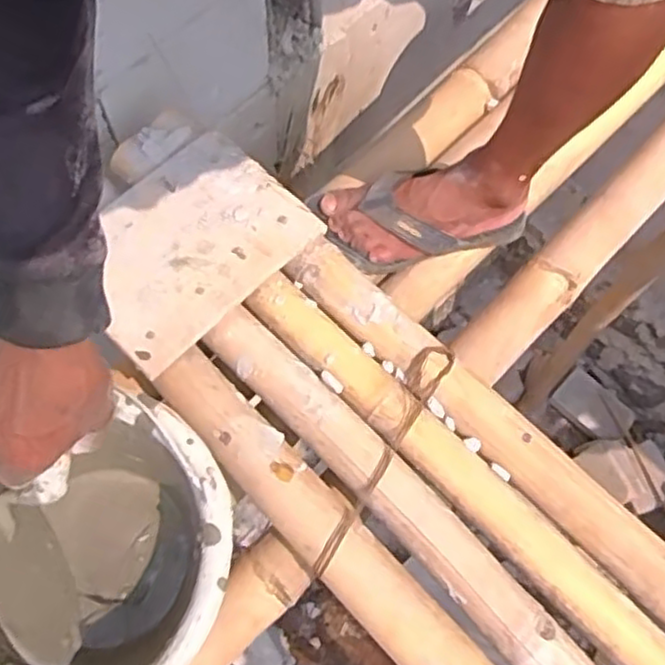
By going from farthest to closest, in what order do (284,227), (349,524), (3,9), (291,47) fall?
(291,47) > (284,227) > (349,524) > (3,9)

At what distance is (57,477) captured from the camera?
485 millimetres

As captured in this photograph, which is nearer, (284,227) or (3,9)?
(3,9)

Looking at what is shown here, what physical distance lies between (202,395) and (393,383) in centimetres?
18.5

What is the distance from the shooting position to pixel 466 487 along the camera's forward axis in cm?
68.4

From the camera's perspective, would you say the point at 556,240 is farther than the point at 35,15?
Yes

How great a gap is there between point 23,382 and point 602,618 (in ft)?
1.721

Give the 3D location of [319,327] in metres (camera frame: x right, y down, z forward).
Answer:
(-0.013, -0.005, 0.731)

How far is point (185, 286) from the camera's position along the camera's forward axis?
0.707 meters

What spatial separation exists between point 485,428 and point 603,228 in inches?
12.20

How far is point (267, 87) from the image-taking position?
1.048 m

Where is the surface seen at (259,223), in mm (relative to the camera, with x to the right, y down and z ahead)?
(-75, -112, 742)

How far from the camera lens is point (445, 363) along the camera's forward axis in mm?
716

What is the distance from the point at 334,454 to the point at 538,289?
30.2 cm

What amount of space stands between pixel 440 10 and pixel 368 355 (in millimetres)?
858

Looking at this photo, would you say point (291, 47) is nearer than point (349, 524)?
No

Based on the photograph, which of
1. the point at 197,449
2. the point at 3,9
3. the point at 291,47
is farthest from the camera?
the point at 291,47

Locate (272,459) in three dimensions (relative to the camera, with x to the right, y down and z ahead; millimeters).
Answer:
(-55, 116, 661)

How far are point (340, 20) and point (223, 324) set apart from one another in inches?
23.67

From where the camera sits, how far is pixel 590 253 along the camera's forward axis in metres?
0.843

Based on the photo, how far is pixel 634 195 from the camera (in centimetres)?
87.2

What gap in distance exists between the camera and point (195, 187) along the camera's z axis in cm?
75.1

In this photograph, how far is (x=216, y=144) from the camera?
77.6 cm
